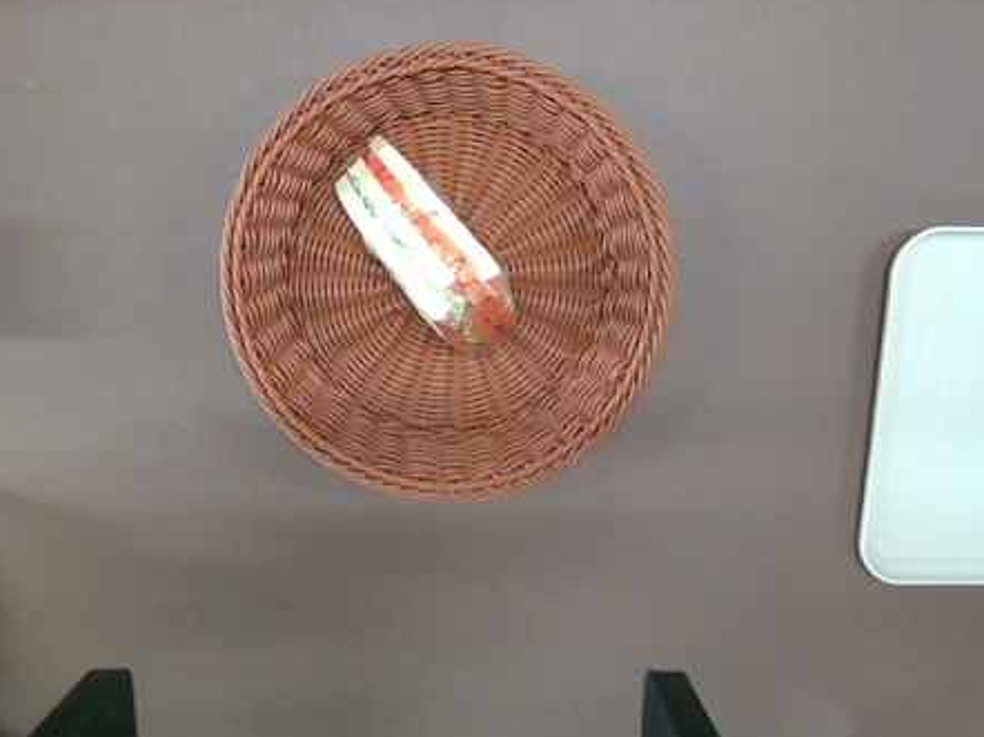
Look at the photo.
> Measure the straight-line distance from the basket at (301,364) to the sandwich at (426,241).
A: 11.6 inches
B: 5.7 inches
B
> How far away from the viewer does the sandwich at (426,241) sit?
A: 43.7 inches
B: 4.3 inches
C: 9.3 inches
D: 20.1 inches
D
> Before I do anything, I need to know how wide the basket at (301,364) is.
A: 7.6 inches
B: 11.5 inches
B
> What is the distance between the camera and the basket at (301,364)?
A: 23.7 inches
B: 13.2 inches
A
